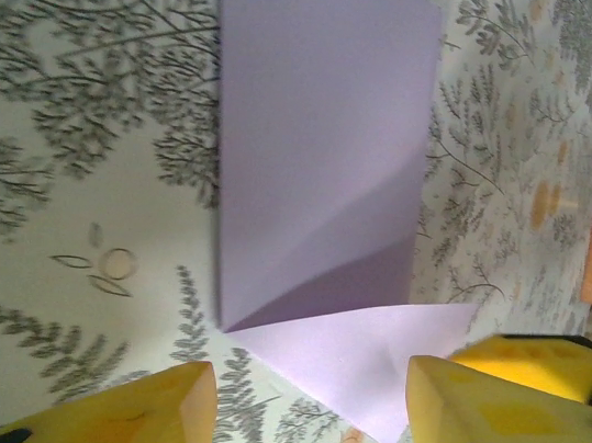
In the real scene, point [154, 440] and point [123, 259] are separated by 4.5 cm, point to point.
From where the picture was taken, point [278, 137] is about 12.1 cm away.
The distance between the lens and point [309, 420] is 15.7 cm.
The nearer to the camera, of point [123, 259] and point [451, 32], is point [123, 259].
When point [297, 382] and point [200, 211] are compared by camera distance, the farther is point [297, 382].
